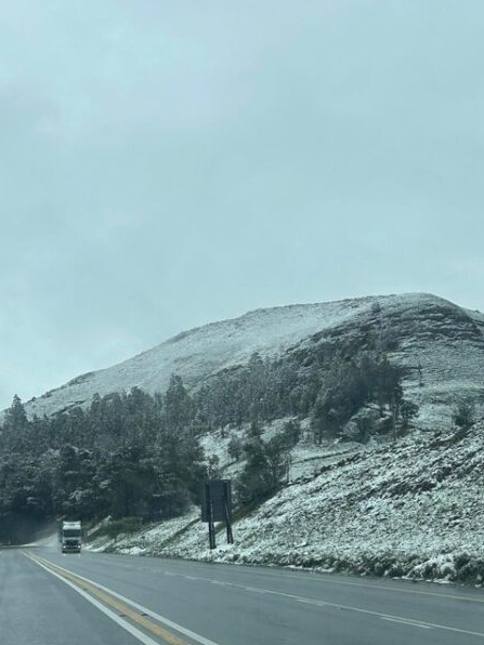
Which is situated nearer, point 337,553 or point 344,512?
point 337,553

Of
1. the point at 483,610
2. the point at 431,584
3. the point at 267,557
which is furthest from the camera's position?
the point at 267,557

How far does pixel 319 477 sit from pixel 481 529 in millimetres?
37668

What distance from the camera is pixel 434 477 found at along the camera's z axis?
178ft

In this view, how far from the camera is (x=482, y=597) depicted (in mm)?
23798

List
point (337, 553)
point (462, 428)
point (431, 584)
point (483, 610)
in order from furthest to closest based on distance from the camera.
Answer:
point (462, 428) > point (337, 553) > point (431, 584) > point (483, 610)

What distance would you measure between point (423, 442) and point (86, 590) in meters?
44.1

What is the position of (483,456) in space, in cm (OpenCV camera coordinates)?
(1288, 716, 5281)

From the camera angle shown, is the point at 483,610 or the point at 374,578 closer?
the point at 483,610

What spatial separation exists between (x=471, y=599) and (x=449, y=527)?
17.8 metres

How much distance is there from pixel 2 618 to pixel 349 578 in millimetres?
17529

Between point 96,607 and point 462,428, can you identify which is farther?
point 462,428

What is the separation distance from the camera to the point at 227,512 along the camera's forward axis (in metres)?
67.9

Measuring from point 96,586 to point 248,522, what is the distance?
42.8m

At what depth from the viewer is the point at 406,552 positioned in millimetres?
38015

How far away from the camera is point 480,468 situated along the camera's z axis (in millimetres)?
50900

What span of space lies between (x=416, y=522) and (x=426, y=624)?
29196 mm

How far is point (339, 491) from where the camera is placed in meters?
64.8

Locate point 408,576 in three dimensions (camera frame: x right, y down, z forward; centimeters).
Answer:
(574, 875, 3396)

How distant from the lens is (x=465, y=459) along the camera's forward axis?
180 ft

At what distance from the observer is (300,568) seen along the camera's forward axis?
4447 centimetres

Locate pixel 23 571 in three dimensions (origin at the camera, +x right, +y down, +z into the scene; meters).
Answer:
(-9.65, 11.03, 43.68)

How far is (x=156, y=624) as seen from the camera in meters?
18.0
